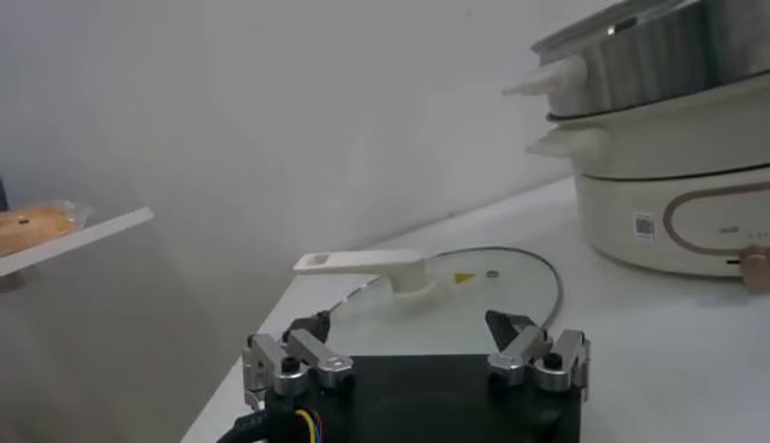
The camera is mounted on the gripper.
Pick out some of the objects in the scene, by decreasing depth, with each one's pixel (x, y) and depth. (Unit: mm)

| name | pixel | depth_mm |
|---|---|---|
| orange packaged item | [25, 228] | 439 |
| glass pot lid | [471, 283] | 418 |
| white shelf | [11, 264] | 405 |
| white electric steamer pot | [659, 111] | 271 |

